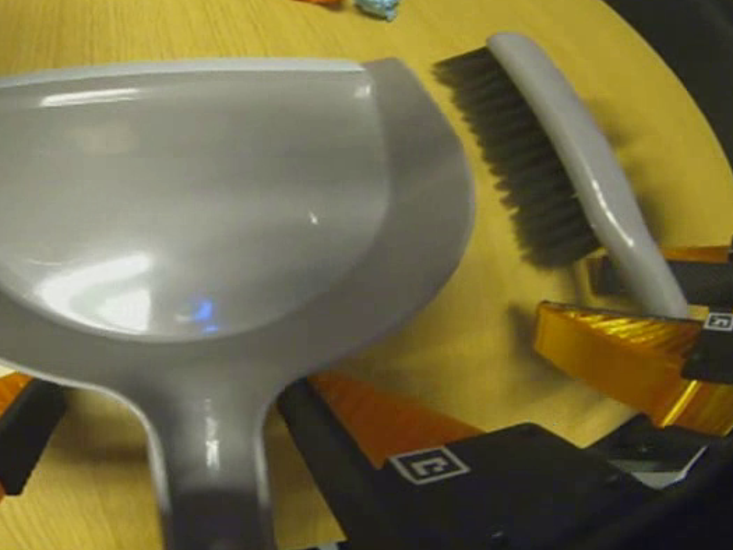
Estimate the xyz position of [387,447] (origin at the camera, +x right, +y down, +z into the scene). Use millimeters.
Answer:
(9, 48, 104)

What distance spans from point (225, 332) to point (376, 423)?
0.070 metres

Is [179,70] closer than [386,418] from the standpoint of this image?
No

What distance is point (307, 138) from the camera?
0.189m

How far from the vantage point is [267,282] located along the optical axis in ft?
0.547

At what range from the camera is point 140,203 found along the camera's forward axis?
0.154 metres

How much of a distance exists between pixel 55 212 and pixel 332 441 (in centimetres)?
13.9

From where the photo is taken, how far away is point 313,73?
0.636 feet

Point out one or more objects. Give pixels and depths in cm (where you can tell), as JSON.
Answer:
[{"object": "grey dustpan", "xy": [173, 200], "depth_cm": 16.0}, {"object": "grey broom", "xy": [564, 143]}]

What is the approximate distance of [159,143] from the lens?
0.531 ft

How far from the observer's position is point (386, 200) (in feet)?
0.643

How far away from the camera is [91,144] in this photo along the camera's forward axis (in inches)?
5.88

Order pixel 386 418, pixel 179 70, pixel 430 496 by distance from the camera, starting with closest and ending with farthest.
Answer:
pixel 430 496 < pixel 386 418 < pixel 179 70

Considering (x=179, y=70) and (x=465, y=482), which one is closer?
(x=465, y=482)

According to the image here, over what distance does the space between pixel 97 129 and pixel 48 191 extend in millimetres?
39

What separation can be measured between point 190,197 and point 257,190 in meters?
0.028

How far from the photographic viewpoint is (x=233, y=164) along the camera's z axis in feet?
0.568

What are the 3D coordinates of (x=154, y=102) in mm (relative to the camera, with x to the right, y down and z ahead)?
(-88, -86, 162)
